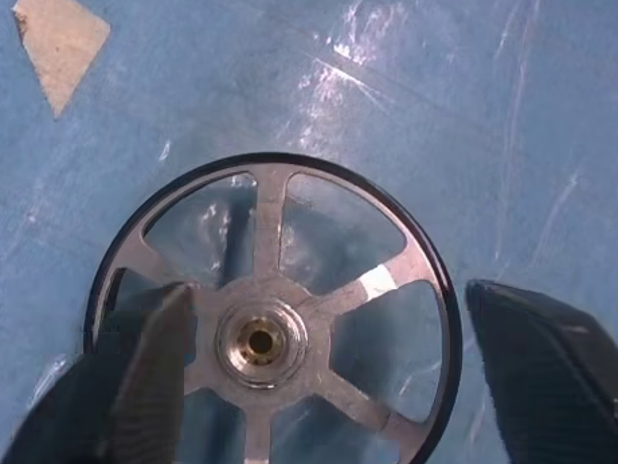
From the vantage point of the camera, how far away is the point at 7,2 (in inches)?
5.29

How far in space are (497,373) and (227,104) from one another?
3.76 inches

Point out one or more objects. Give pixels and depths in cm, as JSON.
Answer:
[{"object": "paper scrap", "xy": [62, 36], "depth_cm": 13.6}]

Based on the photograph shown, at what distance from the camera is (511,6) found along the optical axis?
0.167 meters

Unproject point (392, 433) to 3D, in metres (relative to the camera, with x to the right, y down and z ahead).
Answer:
(0.018, 0.043, 0.110)

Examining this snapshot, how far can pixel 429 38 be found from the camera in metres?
0.160

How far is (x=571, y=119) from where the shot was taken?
168 mm

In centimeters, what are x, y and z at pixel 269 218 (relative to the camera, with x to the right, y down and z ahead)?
(-0.9, -0.3, 12.0)

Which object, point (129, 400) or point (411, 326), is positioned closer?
point (129, 400)

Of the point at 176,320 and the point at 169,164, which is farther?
the point at 169,164

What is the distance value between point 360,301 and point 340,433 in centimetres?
4.7

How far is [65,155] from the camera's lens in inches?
5.24

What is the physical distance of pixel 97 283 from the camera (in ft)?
0.398

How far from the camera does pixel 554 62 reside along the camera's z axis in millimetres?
169

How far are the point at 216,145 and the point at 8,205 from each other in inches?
2.20

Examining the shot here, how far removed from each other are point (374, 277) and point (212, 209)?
0.050 m

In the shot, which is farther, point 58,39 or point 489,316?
point 58,39

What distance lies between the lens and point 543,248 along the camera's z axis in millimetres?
161
